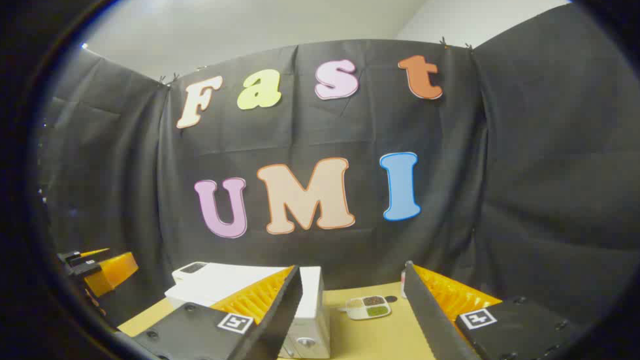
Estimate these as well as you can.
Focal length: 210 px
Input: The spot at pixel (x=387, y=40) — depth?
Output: Close to 31.4 inches.
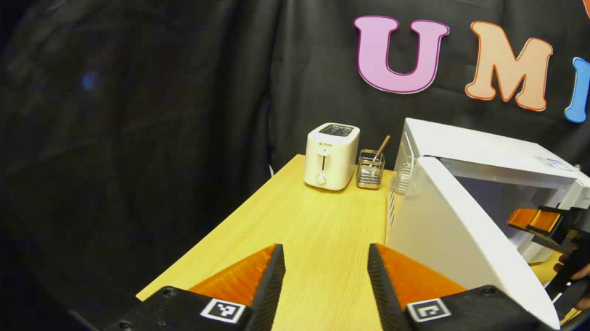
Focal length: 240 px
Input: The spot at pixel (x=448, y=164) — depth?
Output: Close to 10.6 inches.
